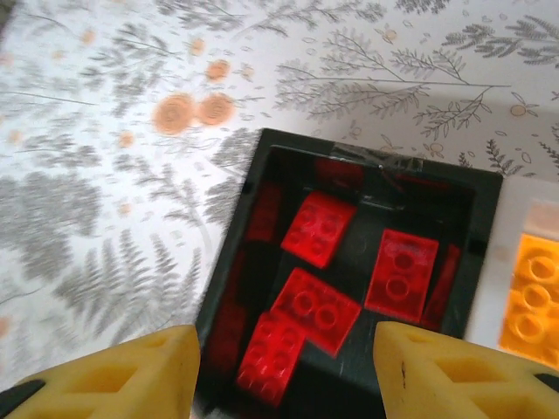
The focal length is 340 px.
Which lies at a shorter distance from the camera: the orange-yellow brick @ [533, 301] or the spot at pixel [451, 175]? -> The spot at pixel [451, 175].
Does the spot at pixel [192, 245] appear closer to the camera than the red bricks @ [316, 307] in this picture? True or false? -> False.
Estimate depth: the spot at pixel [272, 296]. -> 9.3 in.
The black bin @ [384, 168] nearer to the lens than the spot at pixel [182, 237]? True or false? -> True.
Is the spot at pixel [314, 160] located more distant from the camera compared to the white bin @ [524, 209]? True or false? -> True.
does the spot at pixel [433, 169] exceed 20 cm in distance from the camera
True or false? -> False.
